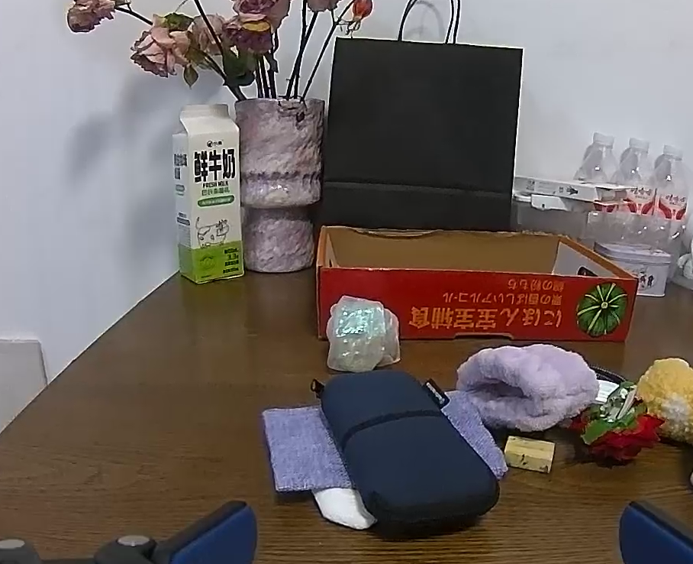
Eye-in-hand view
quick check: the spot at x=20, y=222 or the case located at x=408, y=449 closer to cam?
the case located at x=408, y=449

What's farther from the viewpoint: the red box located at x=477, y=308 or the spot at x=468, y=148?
the spot at x=468, y=148

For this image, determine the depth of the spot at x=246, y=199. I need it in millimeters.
757mm

